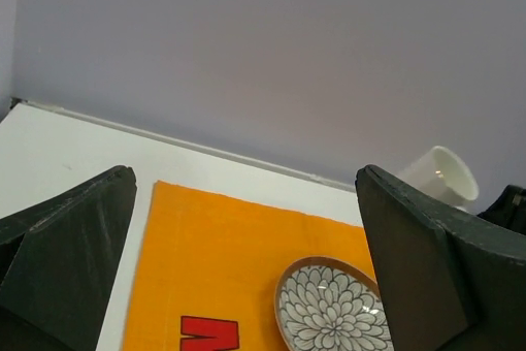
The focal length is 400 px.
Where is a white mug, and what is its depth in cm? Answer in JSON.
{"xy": [440, 174], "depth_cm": 48.6}
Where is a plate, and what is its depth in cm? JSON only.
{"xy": [328, 306], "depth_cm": 58.7}
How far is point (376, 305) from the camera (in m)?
0.61
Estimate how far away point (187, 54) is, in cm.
72.5
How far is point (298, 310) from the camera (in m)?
0.56
